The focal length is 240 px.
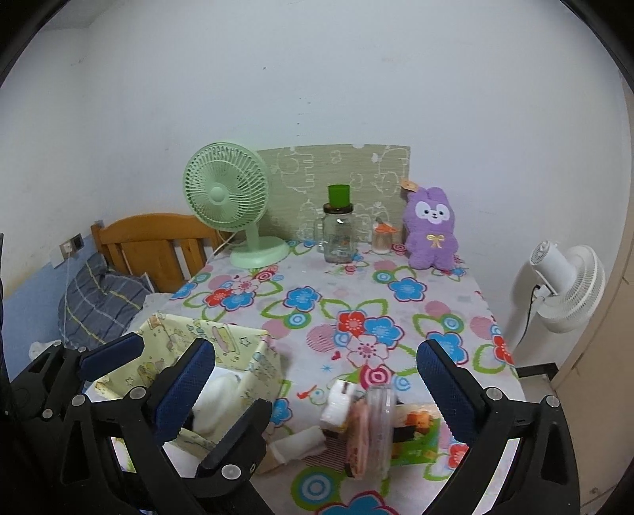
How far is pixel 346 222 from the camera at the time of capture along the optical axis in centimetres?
56.0

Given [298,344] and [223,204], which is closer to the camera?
[298,344]

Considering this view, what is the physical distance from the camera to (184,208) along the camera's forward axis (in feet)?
2.574

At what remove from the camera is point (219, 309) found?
1.561 feet

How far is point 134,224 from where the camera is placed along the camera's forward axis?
834mm

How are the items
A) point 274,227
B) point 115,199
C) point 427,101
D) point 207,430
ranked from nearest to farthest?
1. point 207,430
2. point 427,101
3. point 274,227
4. point 115,199

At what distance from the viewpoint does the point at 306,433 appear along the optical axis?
0.233 m

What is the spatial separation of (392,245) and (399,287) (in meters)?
0.211

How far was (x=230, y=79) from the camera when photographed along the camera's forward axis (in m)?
0.529

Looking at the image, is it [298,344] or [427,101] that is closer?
[298,344]

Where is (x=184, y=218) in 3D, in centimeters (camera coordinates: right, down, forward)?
(-46.4, -18.9, 76.6)

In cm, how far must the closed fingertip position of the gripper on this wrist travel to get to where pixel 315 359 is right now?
24.3

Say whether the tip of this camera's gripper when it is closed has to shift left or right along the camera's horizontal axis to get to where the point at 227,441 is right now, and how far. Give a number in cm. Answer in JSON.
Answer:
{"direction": "left", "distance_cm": 3.5}

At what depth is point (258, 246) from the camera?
66.1cm

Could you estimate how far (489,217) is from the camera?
0.580 meters

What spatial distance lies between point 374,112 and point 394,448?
687 millimetres

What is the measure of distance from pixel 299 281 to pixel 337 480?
0.415 metres

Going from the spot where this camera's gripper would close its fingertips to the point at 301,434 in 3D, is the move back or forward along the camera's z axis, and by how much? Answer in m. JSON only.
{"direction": "forward", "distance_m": 0.103}

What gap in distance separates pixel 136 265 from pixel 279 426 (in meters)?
1.106

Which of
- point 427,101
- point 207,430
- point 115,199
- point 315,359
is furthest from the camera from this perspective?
point 115,199

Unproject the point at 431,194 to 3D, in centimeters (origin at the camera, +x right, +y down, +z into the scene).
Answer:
(30.7, -20.4, 57.0)

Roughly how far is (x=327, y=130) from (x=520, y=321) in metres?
0.994

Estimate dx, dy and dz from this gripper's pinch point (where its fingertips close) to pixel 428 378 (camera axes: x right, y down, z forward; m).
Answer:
(0.050, 0.012, -0.035)

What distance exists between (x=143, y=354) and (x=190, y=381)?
28.7 centimetres

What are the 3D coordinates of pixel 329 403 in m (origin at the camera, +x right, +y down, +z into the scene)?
(0.014, 0.128, 0.213)

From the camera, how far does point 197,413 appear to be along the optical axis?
236 mm

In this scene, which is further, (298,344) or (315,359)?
(298,344)
